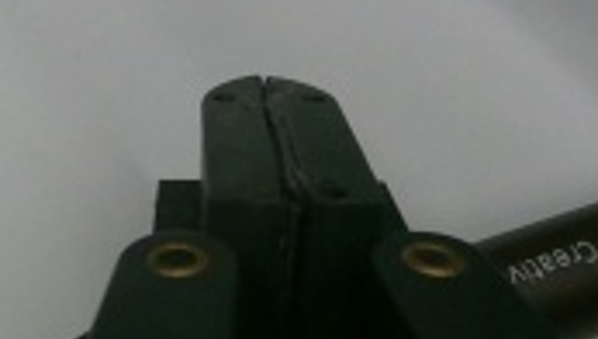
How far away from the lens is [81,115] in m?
0.13

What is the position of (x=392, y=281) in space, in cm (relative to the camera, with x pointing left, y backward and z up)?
(-0.8, -7.0, -1.0)

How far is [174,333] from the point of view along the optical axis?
6.2 centimetres

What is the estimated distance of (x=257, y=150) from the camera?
0.09 m

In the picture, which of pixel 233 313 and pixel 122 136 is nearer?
pixel 233 313

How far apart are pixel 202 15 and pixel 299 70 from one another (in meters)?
0.02

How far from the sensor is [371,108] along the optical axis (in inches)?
5.68

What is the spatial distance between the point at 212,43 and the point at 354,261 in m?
0.08

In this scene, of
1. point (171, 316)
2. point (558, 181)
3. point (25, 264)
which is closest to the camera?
point (171, 316)

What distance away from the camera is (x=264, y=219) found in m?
0.08

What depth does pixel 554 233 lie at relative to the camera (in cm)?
12.1

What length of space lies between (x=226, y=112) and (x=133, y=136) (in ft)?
0.15

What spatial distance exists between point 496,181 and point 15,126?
0.288 ft

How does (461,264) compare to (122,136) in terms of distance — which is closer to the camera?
(461,264)

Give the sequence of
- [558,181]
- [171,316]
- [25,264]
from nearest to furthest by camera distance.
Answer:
[171,316] → [25,264] → [558,181]

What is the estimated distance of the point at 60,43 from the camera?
13.9cm

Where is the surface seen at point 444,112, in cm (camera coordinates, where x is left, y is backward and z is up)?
(-2.7, -14.7, 1.1)

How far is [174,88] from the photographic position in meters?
0.14

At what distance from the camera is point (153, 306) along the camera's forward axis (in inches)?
2.52

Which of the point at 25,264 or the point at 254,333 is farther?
the point at 25,264

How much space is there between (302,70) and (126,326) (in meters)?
0.09

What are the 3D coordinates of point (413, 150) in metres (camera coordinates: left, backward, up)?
(-0.020, -0.143, 0.004)

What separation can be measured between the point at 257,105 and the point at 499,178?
0.06 meters
